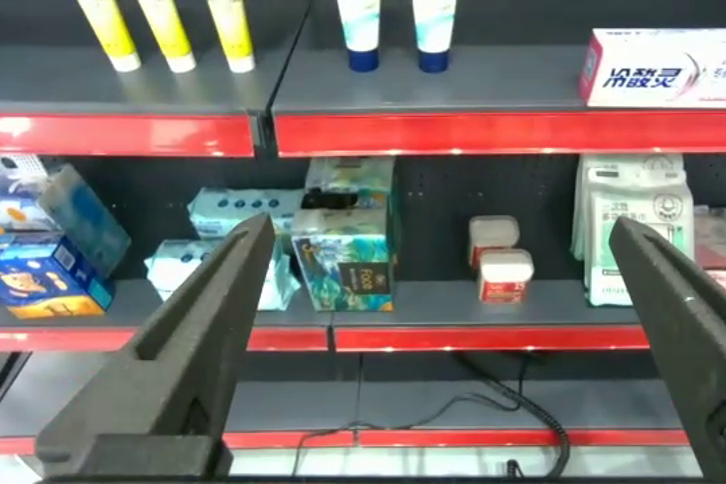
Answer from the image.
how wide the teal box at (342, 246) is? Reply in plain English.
The true width of the teal box at (342, 246) is 5.2 inches.
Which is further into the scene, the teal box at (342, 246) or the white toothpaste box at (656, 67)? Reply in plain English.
Of the two, the teal box at (342, 246) and the white toothpaste box at (656, 67), the farther is the teal box.
